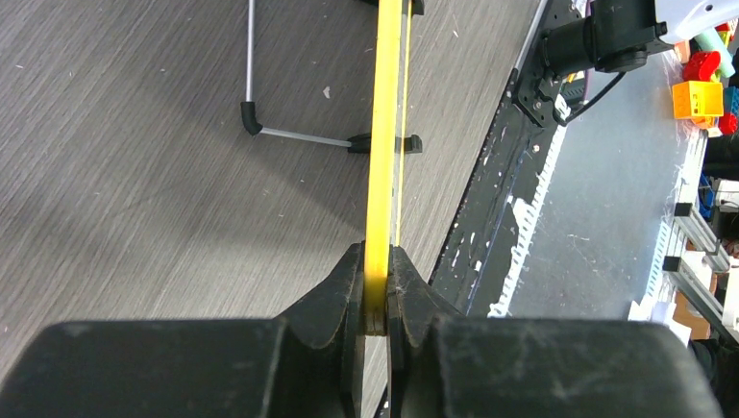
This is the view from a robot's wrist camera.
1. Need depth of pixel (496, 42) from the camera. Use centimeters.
From the lens, pixel (496, 42) is about 49.4 cm away.
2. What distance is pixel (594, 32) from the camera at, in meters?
Pixel (594, 32) lies at roughly 0.461 m from the camera.
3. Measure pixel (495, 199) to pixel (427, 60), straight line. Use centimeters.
A straight line from pixel (495, 199) to pixel (427, 60) would be 18.0 cm long.
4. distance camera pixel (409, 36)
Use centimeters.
The depth of pixel (409, 36) is 41.7 cm.
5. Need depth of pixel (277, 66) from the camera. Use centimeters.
The range from the camera to pixel (277, 66) is 34.3 cm.
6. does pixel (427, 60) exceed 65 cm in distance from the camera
no
